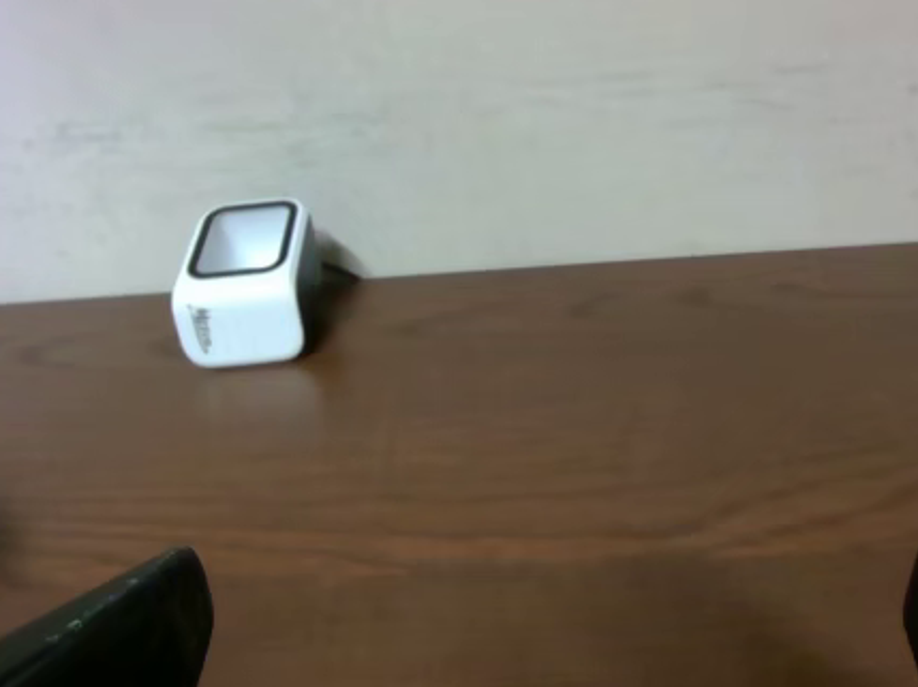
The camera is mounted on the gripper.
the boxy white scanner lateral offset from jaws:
8 in to the left
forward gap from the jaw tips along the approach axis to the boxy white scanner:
15 in
